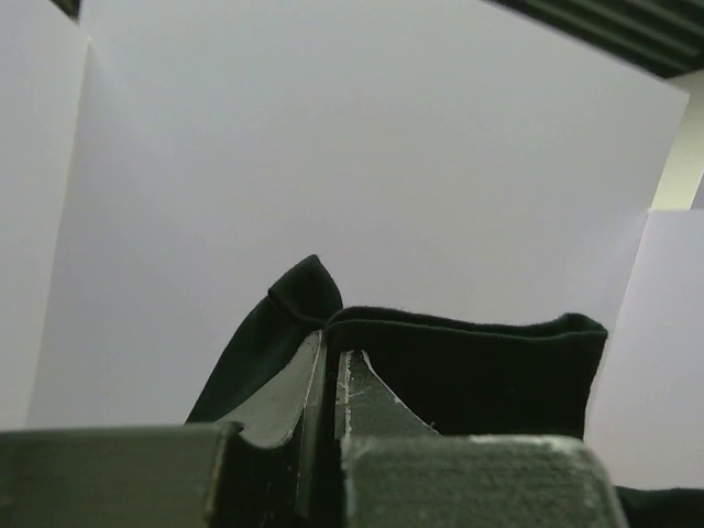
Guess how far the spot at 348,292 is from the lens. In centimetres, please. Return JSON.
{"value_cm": 82.5}

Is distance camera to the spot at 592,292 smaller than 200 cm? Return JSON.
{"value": true}

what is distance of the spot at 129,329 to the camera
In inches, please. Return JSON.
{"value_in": 29.1}

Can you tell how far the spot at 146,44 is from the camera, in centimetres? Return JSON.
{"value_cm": 63.8}

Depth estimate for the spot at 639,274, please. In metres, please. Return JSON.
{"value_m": 1.010}

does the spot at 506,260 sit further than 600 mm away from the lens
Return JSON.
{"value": true}

